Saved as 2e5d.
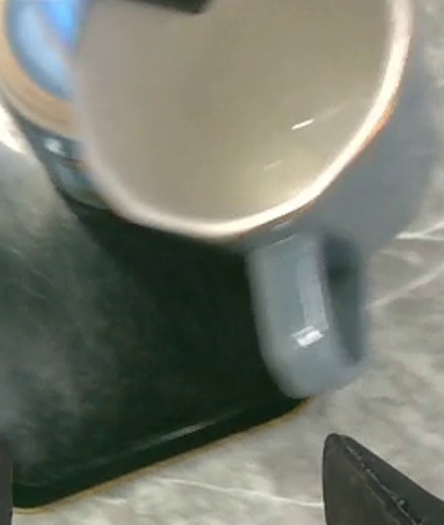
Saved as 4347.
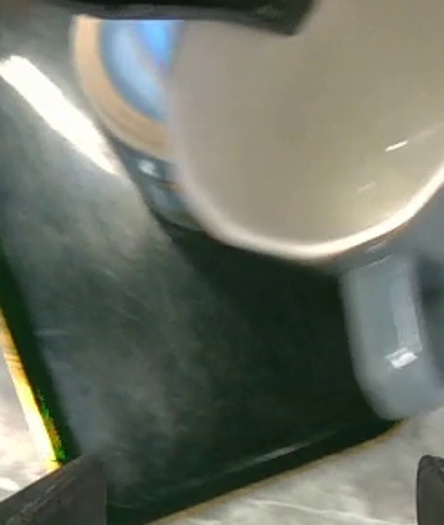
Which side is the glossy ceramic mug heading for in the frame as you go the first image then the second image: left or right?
right
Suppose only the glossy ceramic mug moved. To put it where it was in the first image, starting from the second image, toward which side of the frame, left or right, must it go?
left
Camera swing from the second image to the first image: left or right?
right
